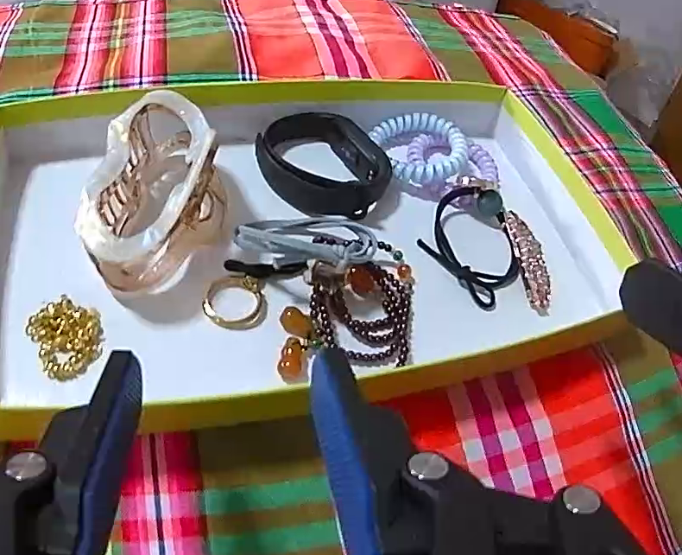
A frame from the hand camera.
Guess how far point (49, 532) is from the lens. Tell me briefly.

Measured from the camera, point (49, 532) is 6.3 cm away.

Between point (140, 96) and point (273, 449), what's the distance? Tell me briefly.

The distance of point (140, 96) from point (273, 449) is about 16.6 cm.

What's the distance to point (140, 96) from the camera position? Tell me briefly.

Point (140, 96) appears at a camera distance of 22.2 cm.

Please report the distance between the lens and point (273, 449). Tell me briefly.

Point (273, 449) appears at a camera distance of 17.4 cm.

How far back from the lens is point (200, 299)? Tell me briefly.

Point (200, 299) lies at roughly 19.8 cm from the camera.

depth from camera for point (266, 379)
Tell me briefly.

From the viewpoint of this photo, point (266, 379) is 18.6 cm away.

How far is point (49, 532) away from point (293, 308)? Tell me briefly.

The distance separating point (49, 532) and point (293, 308) is roughly 13.9 cm.

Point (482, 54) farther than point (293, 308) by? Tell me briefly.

How much farther point (482, 54) is than point (293, 308) from the camera: 18.0 cm.

